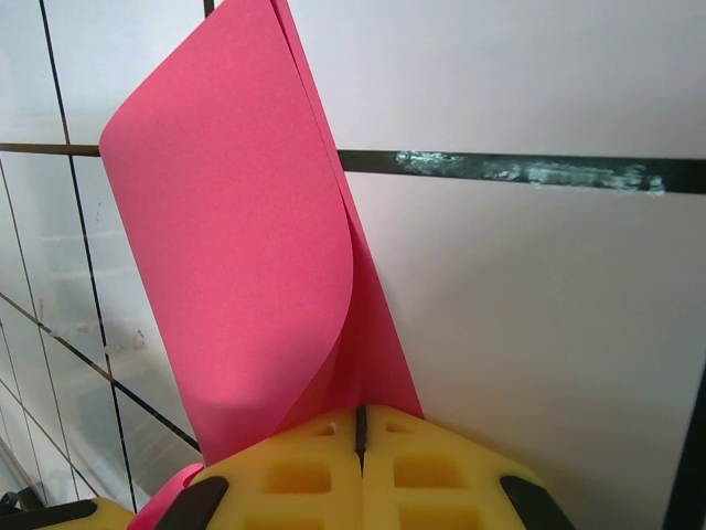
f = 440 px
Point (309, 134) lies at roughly 0.086 m from the camera.
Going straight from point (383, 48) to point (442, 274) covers 0.039 m.
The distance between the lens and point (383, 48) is 0.072 m.
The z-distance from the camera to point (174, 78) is 0.110 m.
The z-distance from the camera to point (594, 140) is 0.056 m.
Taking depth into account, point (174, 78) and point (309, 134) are 0.049 m apart.
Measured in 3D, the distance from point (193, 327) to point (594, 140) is 0.117 m.
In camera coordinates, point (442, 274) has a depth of 0.075 m.
